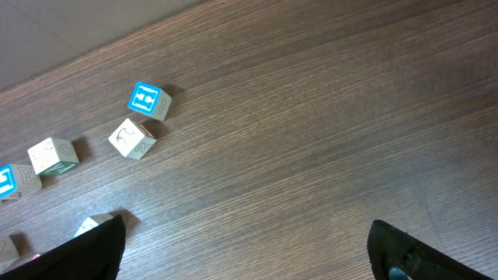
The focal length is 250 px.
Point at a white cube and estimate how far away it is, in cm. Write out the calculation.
Position in the image: (132, 139)
Edge pixels: (119, 127), (145, 152)
Apparent size = sqrt((145 - 119)**2 + (152 - 127)**2) = 36 px
Real size ~ 3.7 cm
Depth = focal length * real size / apparent size = 250 * 3.7 / 36 = 25.7 cm
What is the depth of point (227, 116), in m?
0.285
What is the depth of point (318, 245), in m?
0.253
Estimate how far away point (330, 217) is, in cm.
25.7
